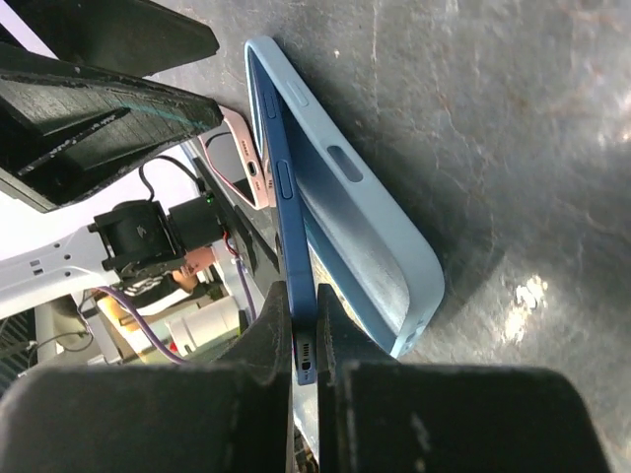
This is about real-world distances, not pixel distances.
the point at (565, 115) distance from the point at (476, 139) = 24 millimetres
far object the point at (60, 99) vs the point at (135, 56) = the point at (135, 56)
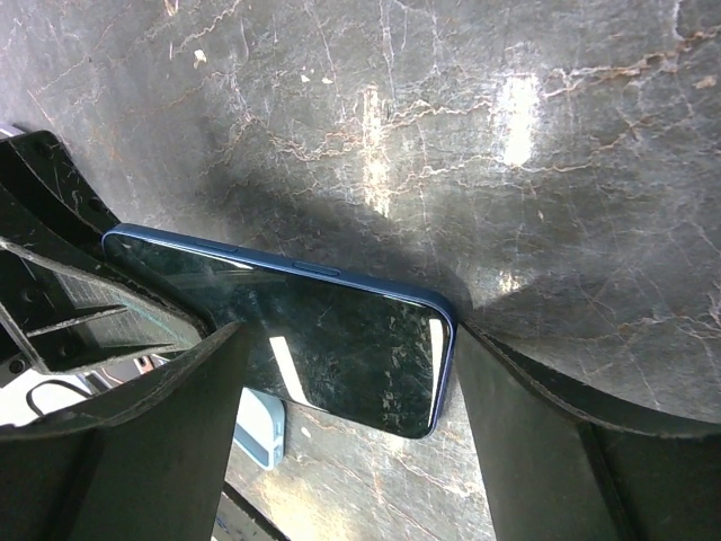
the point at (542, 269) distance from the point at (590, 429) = 65 millimetres
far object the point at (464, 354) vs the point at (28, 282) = the point at (28, 282)
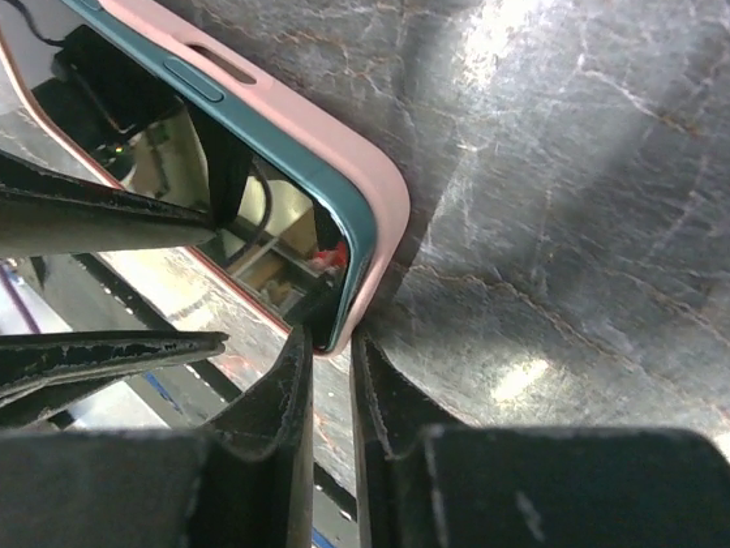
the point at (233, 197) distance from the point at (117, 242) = 33 millimetres
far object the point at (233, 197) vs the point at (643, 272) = the point at (233, 197)
